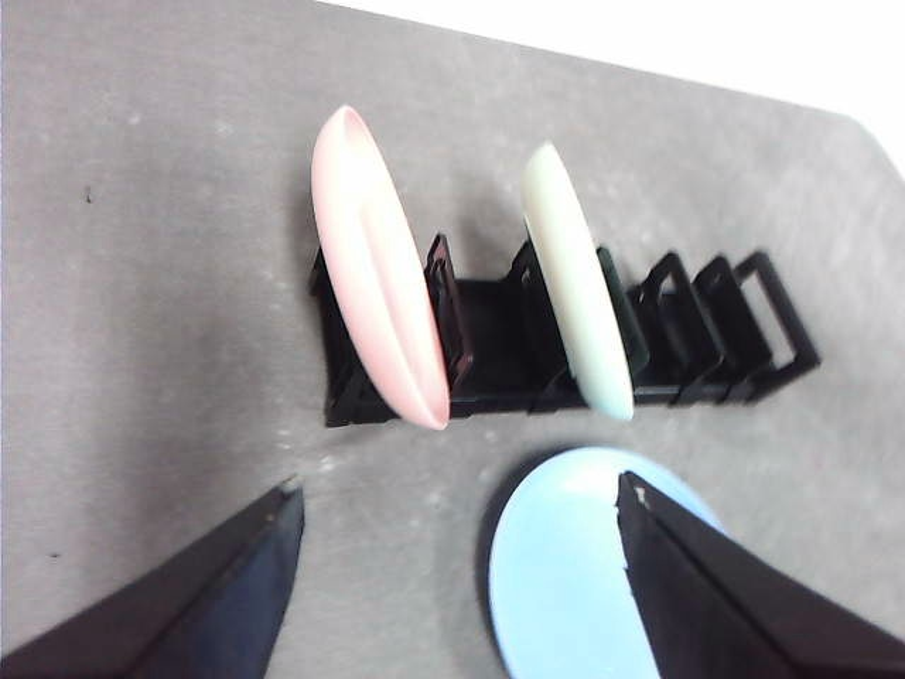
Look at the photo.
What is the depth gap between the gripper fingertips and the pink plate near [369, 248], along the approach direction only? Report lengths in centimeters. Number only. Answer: 20.3
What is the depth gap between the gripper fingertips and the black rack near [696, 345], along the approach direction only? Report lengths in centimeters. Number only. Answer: 38.8
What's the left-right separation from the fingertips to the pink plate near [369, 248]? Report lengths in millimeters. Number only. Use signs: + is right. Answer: -47
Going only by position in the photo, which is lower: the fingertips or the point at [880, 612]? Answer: the point at [880, 612]
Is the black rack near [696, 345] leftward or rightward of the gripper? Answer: right
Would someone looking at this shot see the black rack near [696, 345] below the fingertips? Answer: no
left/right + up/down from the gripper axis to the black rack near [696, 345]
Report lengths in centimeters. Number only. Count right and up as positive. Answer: 19.0, -11.8
